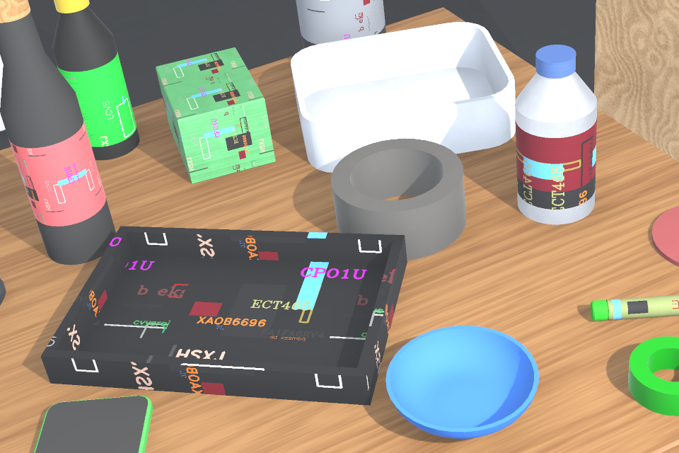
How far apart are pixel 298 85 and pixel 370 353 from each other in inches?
13.94

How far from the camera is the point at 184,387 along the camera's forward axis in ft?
2.549

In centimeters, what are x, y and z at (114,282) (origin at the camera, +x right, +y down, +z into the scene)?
(-18.1, 4.5, 88.6)

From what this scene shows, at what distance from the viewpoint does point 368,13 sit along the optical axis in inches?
43.18

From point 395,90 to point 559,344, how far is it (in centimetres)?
39.8

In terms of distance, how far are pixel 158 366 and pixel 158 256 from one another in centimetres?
16.2

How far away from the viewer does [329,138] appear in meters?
0.969

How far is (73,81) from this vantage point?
1.008m

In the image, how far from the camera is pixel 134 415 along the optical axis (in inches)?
29.75

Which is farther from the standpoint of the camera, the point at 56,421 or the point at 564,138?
the point at 564,138

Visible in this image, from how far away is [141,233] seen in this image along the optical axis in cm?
90.2

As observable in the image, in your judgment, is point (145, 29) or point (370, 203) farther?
point (145, 29)

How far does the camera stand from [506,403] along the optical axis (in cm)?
72.9

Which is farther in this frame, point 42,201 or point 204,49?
point 204,49

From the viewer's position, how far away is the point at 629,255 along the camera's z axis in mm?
847

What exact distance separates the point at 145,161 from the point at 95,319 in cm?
23.3

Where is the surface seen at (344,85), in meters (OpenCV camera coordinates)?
(0.005, -0.143, 1.115)

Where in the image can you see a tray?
[234, 314]
